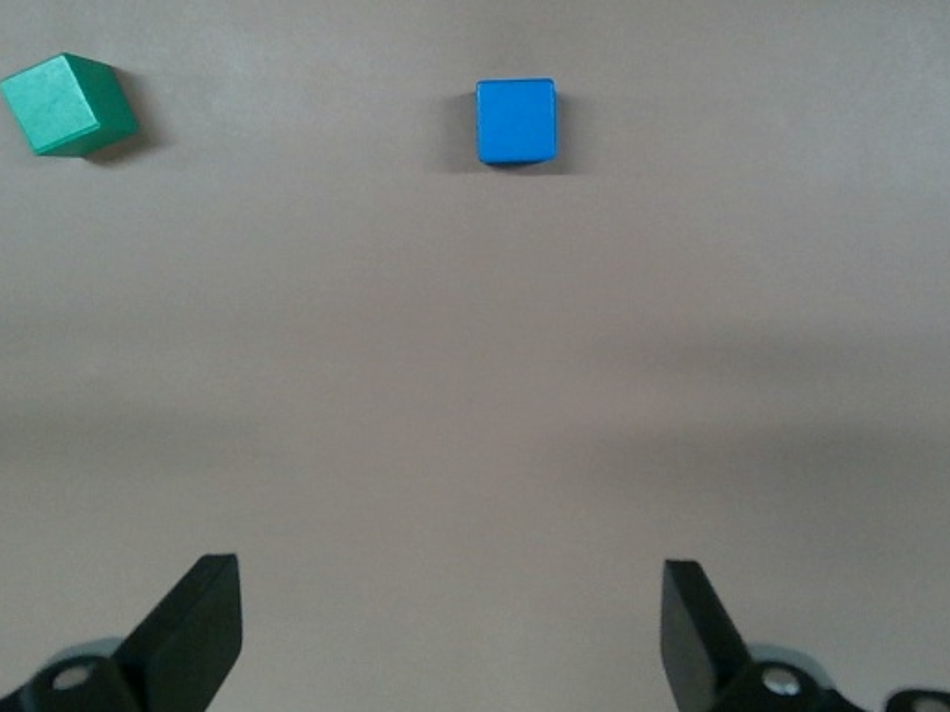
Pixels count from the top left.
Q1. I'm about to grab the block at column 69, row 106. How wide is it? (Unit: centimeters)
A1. roughly 6.7 cm

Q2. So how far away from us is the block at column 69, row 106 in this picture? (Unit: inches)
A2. 17.6 in.

